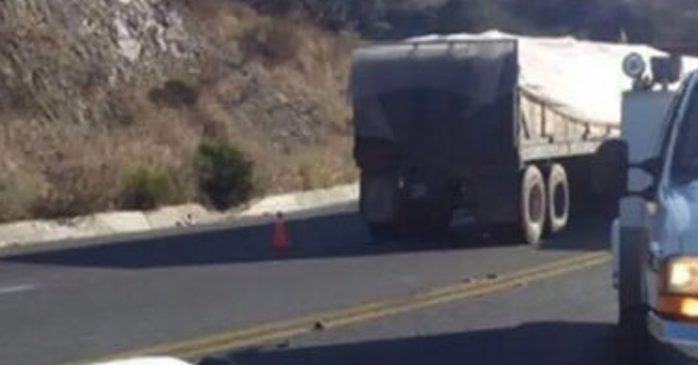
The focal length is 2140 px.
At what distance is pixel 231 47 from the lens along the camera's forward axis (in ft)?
146

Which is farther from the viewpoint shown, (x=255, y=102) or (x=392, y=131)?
(x=255, y=102)

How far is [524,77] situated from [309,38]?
2298 cm

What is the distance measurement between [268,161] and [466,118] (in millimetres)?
13345

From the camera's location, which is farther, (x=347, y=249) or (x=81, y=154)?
(x=81, y=154)

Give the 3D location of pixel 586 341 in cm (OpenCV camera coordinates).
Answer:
(167, 112, 1502)

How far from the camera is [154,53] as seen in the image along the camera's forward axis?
4068 cm

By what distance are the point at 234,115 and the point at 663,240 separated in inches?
1278

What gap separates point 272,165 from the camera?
1501 inches

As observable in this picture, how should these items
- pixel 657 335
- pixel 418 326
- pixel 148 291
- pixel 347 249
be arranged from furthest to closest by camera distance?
1. pixel 347 249
2. pixel 148 291
3. pixel 418 326
4. pixel 657 335

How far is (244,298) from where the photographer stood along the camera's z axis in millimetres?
18036

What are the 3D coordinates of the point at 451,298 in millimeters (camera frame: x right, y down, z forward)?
(859, 969, 17839)

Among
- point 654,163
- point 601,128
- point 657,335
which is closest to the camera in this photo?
point 657,335

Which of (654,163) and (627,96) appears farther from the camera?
(627,96)

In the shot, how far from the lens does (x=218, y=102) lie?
41336mm

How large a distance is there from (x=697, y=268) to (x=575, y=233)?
1875 centimetres

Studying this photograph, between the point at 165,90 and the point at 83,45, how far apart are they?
2199 mm

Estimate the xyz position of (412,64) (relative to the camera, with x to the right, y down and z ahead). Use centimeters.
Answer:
(76, -141, 2566)

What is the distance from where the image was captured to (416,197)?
25818 millimetres

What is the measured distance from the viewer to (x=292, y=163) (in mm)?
38872

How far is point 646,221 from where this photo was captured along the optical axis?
35.4 feet

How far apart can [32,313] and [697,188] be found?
794cm

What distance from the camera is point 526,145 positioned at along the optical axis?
25963mm
